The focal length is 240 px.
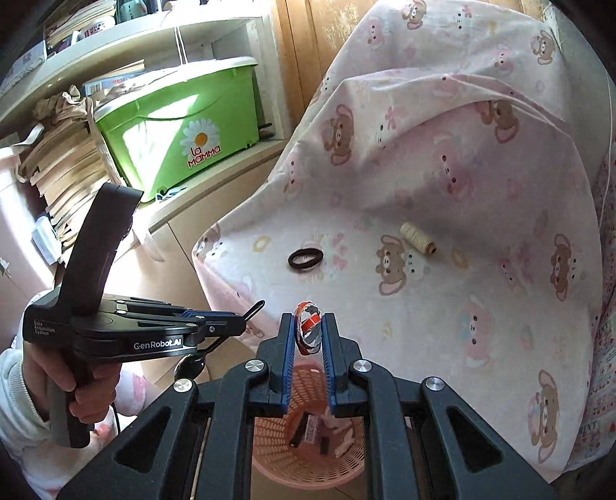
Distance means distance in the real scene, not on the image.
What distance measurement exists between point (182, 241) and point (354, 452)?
2.009 ft

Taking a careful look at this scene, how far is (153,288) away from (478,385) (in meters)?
0.636

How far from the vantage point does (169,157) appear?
1.461 feet

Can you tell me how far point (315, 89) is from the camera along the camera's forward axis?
642mm

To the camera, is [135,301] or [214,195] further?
[214,195]

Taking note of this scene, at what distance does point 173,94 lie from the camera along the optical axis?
0.360 metres

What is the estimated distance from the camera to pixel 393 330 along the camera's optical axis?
0.206 metres

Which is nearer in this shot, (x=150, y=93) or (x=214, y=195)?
(x=150, y=93)

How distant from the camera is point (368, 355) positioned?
193 mm

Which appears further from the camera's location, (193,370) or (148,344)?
(193,370)

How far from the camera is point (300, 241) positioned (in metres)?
0.319

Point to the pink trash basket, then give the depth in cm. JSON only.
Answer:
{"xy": [308, 454], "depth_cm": 42.1}

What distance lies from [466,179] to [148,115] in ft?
1.903

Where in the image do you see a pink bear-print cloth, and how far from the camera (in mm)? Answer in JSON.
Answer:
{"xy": [443, 308], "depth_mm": 212}

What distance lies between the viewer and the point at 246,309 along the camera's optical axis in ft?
0.872

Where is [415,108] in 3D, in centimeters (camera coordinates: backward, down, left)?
(-20.9, -17.3, -12.3)

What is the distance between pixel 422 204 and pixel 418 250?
0.064m

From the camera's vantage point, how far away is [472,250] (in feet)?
0.851

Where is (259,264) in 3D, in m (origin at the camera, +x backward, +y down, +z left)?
(-0.298, 0.006, 0.062)
